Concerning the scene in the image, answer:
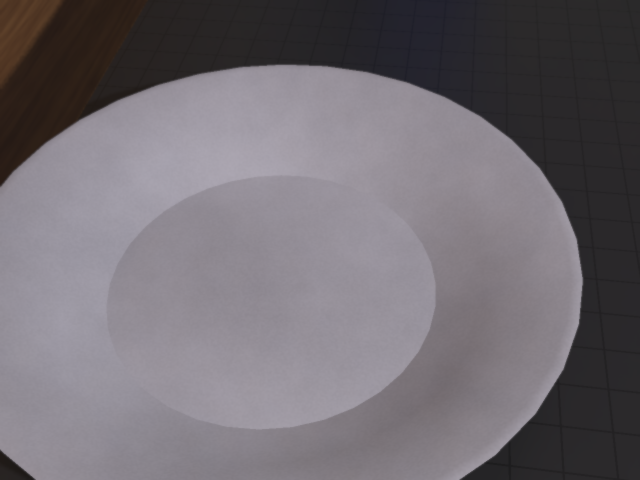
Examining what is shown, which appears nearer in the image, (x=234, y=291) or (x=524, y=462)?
(x=524, y=462)

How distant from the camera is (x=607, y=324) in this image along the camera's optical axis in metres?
0.236

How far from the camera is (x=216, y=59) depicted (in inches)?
13.33

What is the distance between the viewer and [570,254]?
0.224m

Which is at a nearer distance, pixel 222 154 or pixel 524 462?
pixel 524 462

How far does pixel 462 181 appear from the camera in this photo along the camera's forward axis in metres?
0.260

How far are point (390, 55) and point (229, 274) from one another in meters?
0.138

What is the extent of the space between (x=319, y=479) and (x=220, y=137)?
0.138 meters

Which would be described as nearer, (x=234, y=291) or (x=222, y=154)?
(x=234, y=291)

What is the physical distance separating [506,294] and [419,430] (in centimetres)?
5.2

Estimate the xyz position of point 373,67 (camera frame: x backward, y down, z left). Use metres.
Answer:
(-0.331, -0.072, -0.022)

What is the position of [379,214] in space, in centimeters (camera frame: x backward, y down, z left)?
(-26.5, -0.9, -2.0)

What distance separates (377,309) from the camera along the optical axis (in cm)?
23.7

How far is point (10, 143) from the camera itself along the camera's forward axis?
52.8cm

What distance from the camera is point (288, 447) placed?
20.3 centimetres

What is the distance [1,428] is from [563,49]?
0.263 metres

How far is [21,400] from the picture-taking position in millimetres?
201
